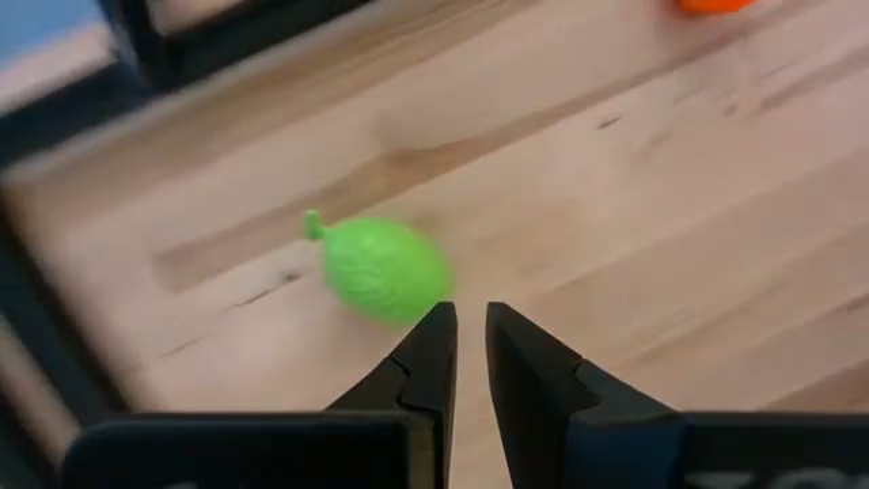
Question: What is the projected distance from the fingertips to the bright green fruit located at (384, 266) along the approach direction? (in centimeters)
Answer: 13.3

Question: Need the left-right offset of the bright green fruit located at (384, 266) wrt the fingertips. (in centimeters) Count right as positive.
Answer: -4.0

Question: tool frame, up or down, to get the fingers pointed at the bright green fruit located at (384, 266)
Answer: down

